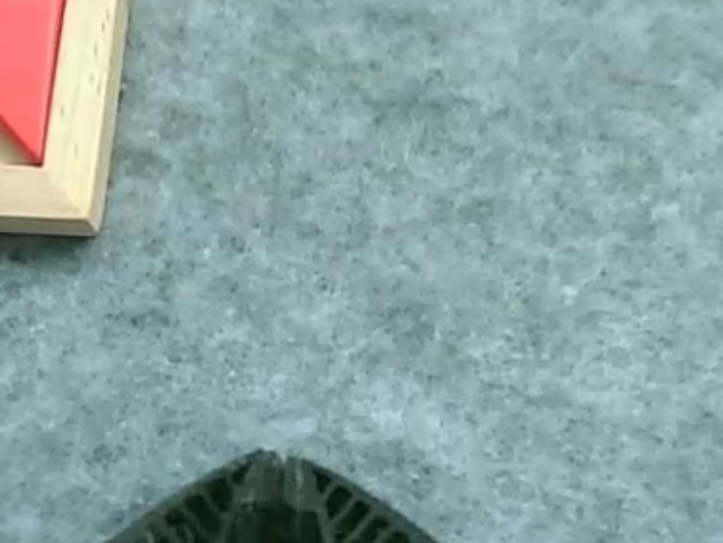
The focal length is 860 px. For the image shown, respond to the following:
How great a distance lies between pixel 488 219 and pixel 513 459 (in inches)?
1.73

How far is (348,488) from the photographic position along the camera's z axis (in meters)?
0.12

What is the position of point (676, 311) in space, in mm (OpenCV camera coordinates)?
(56, 7, 157)

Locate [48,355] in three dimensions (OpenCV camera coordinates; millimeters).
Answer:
(-55, 15, 150)

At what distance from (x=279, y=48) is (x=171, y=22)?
0.87 inches

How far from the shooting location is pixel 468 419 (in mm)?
149

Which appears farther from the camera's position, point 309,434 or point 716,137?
point 716,137

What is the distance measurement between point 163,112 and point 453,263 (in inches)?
2.45

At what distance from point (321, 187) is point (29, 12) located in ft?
0.20

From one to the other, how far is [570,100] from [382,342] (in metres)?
0.06

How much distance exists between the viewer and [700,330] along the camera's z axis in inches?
6.14

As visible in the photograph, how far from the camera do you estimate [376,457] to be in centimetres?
14.7

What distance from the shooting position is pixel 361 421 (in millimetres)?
149

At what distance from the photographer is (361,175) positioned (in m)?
0.16

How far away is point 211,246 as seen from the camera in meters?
0.16

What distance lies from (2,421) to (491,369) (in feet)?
0.28

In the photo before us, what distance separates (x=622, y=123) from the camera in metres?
0.17

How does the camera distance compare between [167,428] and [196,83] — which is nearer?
[167,428]

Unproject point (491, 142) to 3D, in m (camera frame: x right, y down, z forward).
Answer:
(0.025, -0.024, 0.166)

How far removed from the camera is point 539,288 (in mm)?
157
